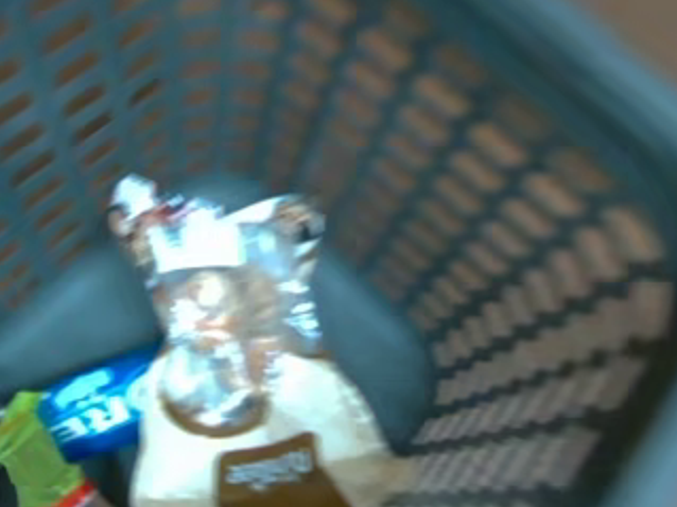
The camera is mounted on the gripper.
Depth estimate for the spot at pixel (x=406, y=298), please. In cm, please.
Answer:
44.5
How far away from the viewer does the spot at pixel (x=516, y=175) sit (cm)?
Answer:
30.8
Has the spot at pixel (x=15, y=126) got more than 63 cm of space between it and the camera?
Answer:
no
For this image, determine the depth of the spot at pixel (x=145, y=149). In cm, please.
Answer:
41.0
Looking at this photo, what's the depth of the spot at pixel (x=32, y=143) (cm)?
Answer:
33.1
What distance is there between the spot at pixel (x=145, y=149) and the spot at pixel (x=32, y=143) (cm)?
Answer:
8.5
